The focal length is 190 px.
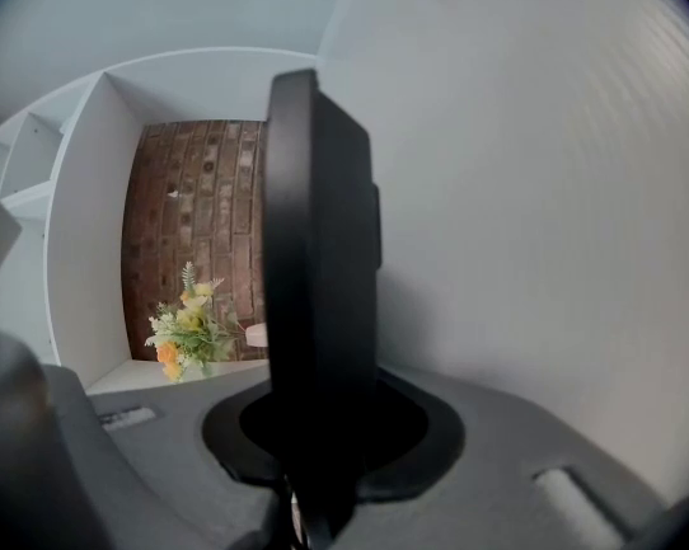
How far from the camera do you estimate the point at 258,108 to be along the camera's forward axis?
0.404m

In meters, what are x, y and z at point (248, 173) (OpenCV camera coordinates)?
(-0.307, -0.324, 0.527)

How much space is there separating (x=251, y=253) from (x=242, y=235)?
0.061 metres

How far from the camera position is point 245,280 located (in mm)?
539

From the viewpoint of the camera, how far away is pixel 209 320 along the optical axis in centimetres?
31.0

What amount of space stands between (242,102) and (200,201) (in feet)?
1.033

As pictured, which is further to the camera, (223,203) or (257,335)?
(223,203)

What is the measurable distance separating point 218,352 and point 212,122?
0.721 metres

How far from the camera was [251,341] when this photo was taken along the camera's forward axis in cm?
37.7

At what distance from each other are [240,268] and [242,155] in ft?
1.225

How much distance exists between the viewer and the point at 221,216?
19.89 inches

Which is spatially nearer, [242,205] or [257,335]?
[257,335]

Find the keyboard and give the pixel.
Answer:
(317, 278)

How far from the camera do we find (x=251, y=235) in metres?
0.540

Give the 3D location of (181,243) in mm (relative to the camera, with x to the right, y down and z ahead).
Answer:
(-486, -89, 462)

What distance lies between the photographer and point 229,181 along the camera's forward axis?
0.507m

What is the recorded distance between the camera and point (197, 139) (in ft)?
1.489
